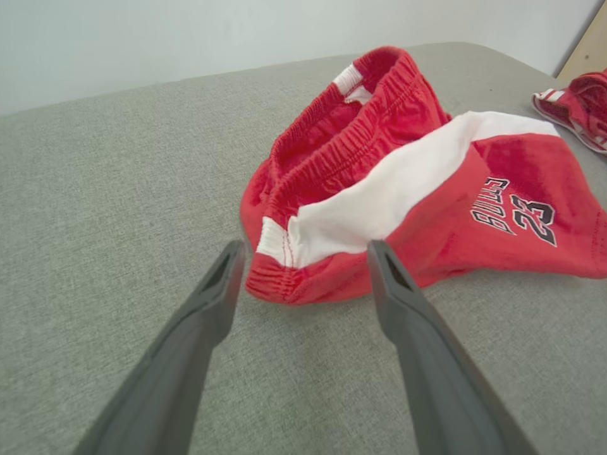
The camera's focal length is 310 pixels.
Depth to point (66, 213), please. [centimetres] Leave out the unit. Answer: 18.0
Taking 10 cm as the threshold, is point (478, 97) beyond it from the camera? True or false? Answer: true
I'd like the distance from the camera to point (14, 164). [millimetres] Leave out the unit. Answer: 206
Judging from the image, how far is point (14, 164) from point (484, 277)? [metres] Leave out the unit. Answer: 0.323
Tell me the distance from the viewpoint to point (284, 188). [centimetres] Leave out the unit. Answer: 14.0
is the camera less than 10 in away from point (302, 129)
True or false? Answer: true
